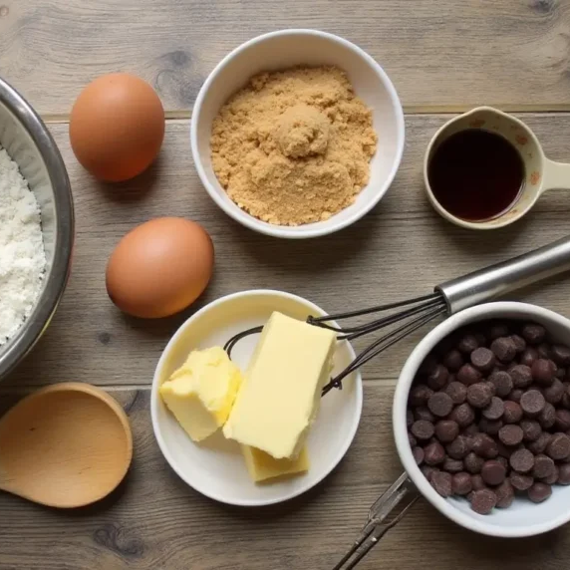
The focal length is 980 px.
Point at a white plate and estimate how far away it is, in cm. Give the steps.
Pixel: (223, 452)
Endpoints: (231, 296), (268, 504)
Apparent size = sqrt((268 - 231)^2 + (504 - 296)^2) = 211 px
Real size: about 11.5 cm
Distance = focal length * real size / apparent size = 980 * 11.5 / 211 = 53.4 cm
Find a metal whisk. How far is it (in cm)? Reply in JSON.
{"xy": [465, 293], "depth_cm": 52.6}
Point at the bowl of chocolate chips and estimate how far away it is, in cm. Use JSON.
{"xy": [509, 419], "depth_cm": 51.3}
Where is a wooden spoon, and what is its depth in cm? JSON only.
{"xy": [5, 458], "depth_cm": 53.8}
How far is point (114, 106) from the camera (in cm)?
50.5
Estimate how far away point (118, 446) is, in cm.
53.9
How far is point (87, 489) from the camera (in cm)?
53.8
